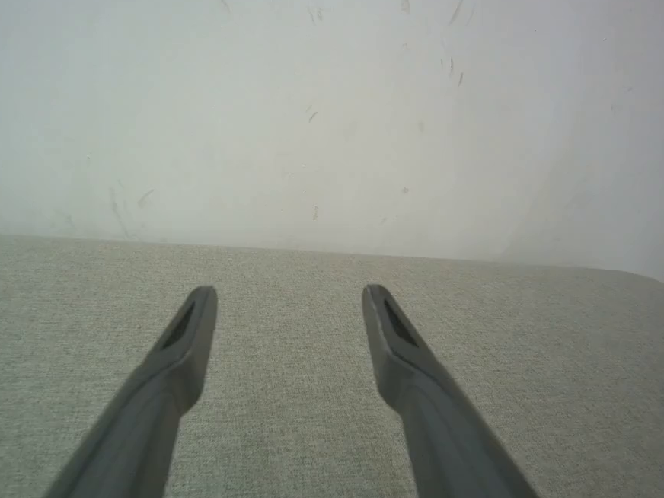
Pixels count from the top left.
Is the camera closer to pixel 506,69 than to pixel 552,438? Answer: no
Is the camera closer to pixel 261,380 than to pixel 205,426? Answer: no
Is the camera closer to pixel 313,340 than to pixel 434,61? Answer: yes
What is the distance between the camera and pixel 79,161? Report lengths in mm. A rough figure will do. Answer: 421 millimeters
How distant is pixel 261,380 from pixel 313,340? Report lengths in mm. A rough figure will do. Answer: 49 millimeters
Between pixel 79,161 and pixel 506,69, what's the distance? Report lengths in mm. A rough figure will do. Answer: 537 millimeters
